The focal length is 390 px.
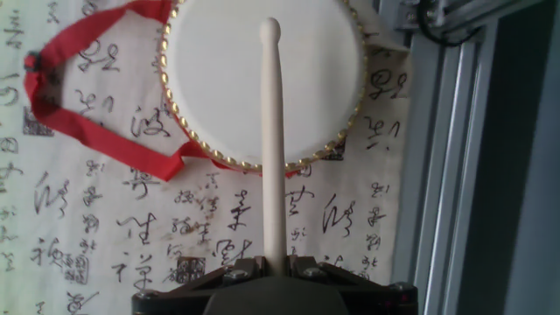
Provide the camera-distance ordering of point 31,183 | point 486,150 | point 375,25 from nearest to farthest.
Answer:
point 375,25 < point 31,183 < point 486,150

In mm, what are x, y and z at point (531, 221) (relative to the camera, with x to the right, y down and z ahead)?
(366, 100, 583)

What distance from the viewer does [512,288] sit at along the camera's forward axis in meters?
0.595

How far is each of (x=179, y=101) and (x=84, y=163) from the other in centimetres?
17.5

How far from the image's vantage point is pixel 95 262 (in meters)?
0.424

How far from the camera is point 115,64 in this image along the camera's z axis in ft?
1.337

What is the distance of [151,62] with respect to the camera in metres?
0.409

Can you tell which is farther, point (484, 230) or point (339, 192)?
point (484, 230)

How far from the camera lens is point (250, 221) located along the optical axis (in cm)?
43.1

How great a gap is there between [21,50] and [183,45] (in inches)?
8.48

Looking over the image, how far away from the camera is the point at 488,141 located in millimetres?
564

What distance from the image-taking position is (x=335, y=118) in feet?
1.036

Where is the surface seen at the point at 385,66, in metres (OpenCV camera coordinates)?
(0.110, -0.093, 0.424)

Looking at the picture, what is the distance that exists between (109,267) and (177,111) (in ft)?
0.715

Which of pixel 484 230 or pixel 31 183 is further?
pixel 484 230

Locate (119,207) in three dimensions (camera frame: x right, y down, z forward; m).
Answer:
(-0.173, 0.057, 0.421)

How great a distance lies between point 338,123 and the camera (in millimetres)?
318

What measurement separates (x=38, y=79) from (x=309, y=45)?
0.274 metres

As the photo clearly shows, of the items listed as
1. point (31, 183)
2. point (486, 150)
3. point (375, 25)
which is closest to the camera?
point (375, 25)

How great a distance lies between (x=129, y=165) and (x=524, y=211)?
0.549m

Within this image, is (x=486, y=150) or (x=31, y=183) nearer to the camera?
(x=31, y=183)

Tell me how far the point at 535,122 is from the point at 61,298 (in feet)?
2.128

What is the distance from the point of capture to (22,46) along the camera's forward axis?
39.9 cm
